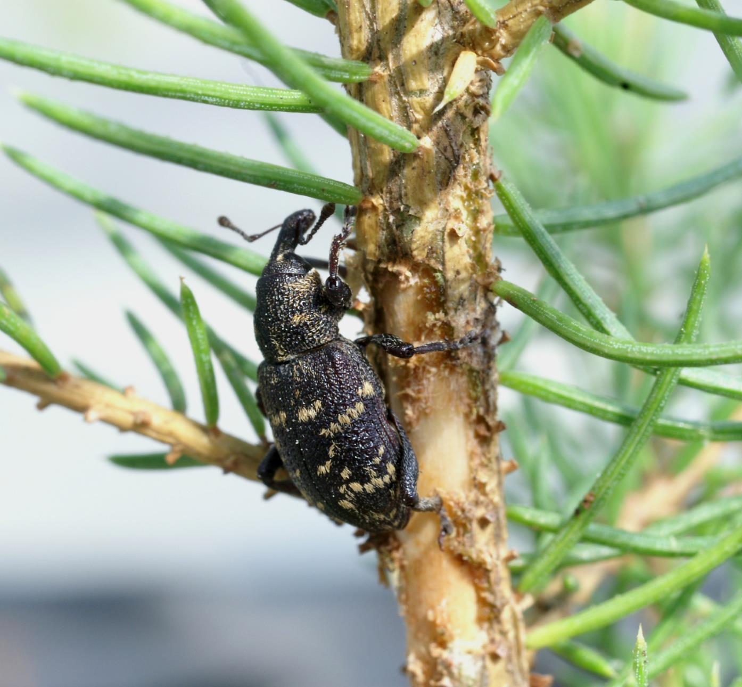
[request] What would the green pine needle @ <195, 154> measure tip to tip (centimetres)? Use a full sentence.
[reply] Based on the photo, the length of the green pine needle @ <195, 154> is estimated at 1.3 cm.
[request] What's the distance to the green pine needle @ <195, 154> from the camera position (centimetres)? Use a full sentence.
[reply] The z-distance from the camera to the green pine needle @ <195, 154> is 4.1 cm.
